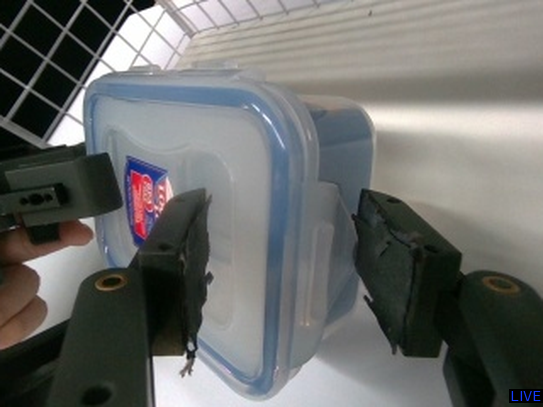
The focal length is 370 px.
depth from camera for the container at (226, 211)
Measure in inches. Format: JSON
{"value_in": 3.8}
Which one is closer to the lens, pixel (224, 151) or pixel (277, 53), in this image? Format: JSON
{"value": "pixel (224, 151)"}
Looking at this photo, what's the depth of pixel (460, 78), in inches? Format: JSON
{"value_in": 6.2}
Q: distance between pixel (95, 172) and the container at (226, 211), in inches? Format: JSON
{"value_in": 2.7}
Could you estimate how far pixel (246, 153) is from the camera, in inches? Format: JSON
{"value_in": 3.4}
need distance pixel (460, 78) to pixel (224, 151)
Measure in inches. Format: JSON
{"value_in": 4.6}
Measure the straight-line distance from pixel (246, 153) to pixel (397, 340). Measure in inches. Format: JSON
{"value_in": 2.1}
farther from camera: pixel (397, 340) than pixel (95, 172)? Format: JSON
{"value": false}
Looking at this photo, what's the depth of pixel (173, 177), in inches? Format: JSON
{"value_in": 4.9}
